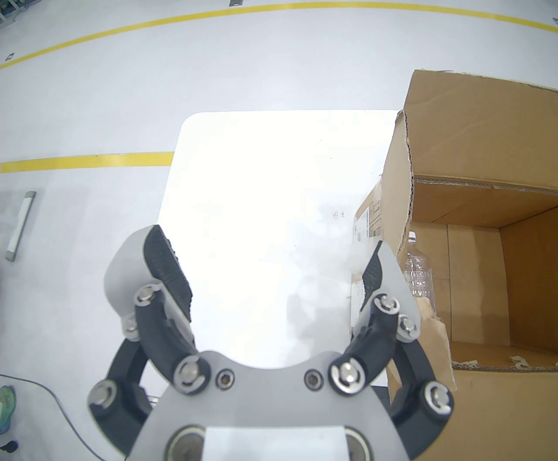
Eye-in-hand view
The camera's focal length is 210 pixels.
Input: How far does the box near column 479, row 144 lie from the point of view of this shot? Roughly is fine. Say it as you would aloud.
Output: Two hundred forty-two millimetres
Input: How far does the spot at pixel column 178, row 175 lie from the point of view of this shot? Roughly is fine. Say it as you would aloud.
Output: Five hundred ten millimetres
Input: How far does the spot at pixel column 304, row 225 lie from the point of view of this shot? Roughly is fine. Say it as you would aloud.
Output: Four hundred forty-four millimetres
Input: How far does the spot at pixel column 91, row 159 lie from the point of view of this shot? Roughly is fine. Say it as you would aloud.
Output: One thousand three hundred thirty-five millimetres
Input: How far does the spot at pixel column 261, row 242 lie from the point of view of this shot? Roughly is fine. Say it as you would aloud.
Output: Four hundred forty-four millimetres
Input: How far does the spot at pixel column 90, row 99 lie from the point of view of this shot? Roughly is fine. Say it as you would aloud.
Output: One thousand four hundred ninety-nine millimetres
